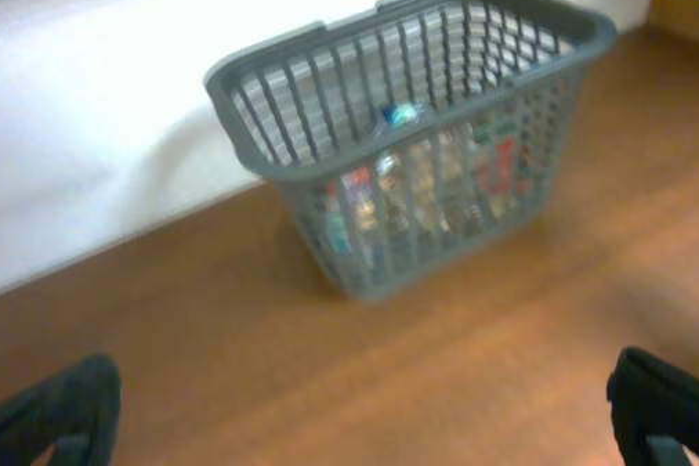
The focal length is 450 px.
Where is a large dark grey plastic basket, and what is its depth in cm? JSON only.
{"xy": [471, 46], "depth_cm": 71.3}
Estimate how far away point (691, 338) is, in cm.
51.1
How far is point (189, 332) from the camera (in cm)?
62.4
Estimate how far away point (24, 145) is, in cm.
63.7
